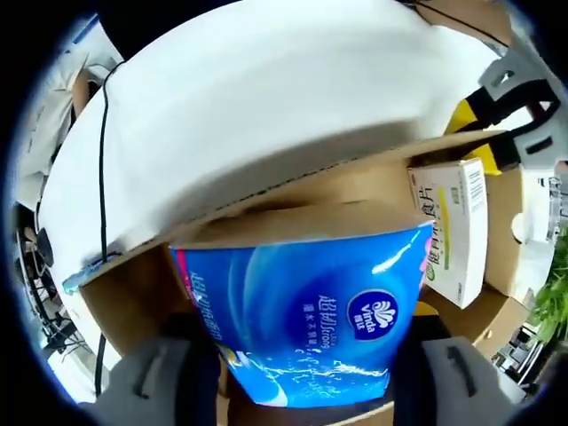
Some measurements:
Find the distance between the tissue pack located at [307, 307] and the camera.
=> Roughly 2.1 inches from the viewpoint.
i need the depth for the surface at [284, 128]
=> The depth is 5.0 inches.
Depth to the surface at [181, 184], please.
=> Roughly 4.9 inches from the viewpoint.
